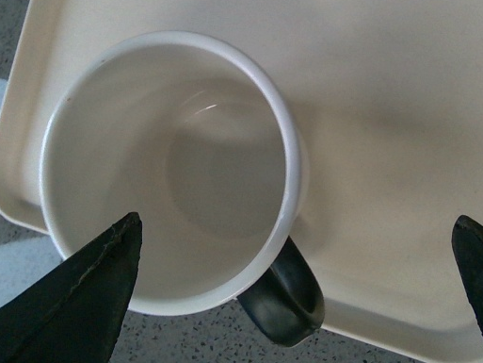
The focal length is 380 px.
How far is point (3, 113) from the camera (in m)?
0.236
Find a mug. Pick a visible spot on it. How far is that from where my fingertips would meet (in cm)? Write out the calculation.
Where the fingertips would meet: pixel (296, 225), depth ≈ 10.0 cm
Mug: pixel (173, 131), depth ≈ 21.6 cm
Ahead = object depth − fingertip depth = 21.6 − 10.0 = 11.6 cm
Right of the fingertips ≈ -6.1 cm
Down from the fingertips ≈ -2.8 cm
Straight-line distance = √(ahead² + right² + down²) = √(11.6² + (-6.1)² + (-2.8)²) = 13.4 cm
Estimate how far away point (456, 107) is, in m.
0.191
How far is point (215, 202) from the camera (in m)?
0.207
